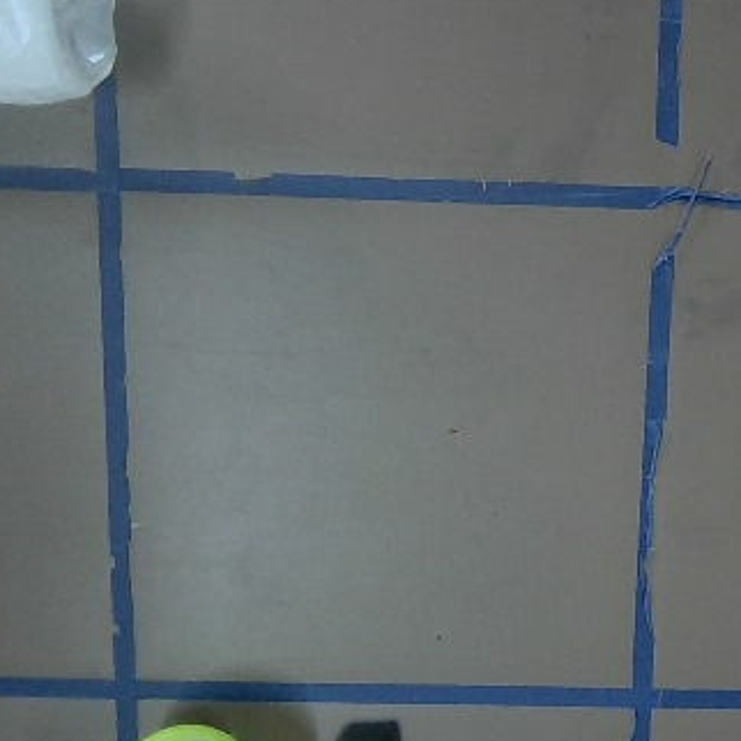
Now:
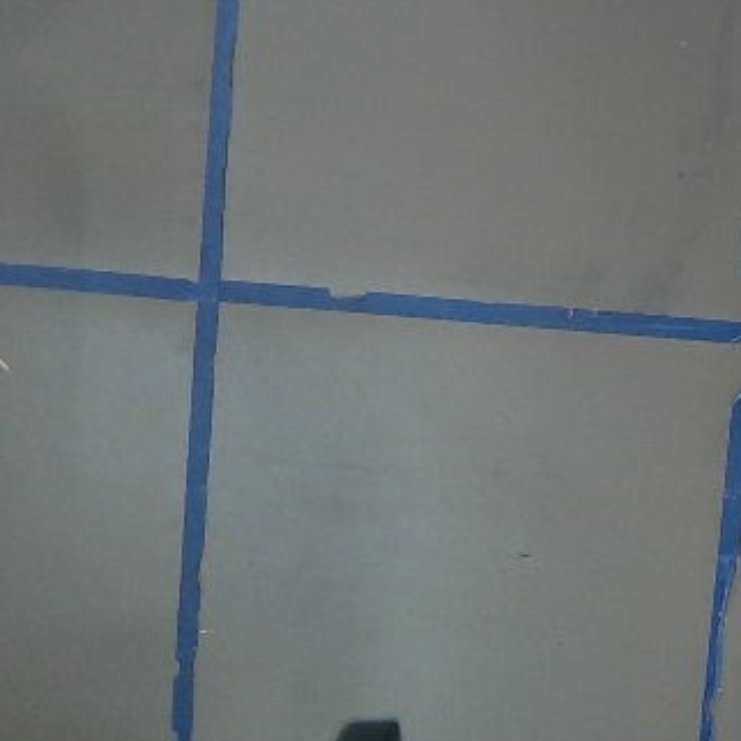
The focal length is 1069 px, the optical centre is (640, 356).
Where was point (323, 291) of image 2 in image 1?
[227, 174]
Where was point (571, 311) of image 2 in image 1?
[484, 184]
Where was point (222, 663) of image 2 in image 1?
[157, 555]
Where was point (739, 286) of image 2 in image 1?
[652, 150]
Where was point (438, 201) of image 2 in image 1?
[339, 75]
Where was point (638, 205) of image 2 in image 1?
[546, 72]
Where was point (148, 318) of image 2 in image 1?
[47, 212]
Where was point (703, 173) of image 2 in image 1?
[609, 35]
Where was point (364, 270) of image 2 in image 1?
[268, 151]
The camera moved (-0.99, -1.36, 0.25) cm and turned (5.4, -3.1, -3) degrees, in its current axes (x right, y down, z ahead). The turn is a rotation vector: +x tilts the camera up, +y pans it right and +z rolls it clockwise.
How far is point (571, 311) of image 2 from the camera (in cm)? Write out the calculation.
In image 1: (484, 184)
Lens distortion: small
Without the rotation = (484, 184) rotated by (-5.4, 3.1, 3) degrees = (550, 281)
Parallax in y = 281 - 311 = -30 px
Pixels from centre = 281 - 356 = -75 px
Depth = (focal length · move down - pixels from centre · move ahead) / parallax = (1069 · (-1.36) - (-75) · 0.25) / (-30) = (-1453.84 - (-18.75)) / (-30) = -1435.09 / (-30) = 47.8 cm
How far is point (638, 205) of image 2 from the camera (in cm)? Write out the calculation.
In image 1: (546, 72)
Lens distortion: small
Without the rotation = (546, 72) rotated by (-5.4, 3.1, 3) degrees = (617, 175)
Parallax in y = 175 - 205 = -30 px
Pixels from centre = 175 - 356 = -181 px
Depth = (focal length · move down - pixels from centre · move ahead) / parallax = (1069 · (-1.36) - (-181) · 0.25) / (-30) = (-1453.84 - (-45.25)) / (-30) = -1408.59 / (-30) = 47.0 cm
